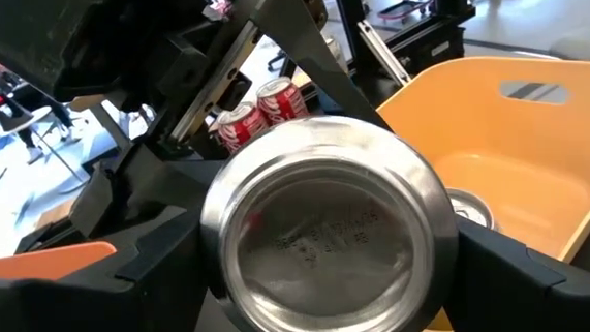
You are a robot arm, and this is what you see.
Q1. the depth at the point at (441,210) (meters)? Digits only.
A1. 0.080

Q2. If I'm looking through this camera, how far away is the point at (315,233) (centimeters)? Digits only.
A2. 8.5

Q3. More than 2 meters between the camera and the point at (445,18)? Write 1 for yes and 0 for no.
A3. 0

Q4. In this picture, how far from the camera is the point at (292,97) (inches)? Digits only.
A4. 20.7

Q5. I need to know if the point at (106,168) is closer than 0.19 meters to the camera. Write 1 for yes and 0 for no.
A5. 1

